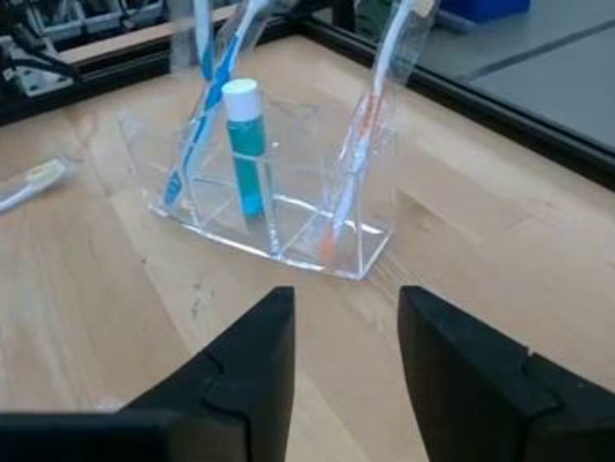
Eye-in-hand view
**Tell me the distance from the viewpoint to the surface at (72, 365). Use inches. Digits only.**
11.5

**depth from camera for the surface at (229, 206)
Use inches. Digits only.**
15.5

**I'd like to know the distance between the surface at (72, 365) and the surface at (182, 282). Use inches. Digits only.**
3.1

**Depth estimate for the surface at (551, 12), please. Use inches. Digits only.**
118.6

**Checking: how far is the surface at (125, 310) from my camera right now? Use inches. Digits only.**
12.6

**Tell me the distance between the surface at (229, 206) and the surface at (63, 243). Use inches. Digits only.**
4.8

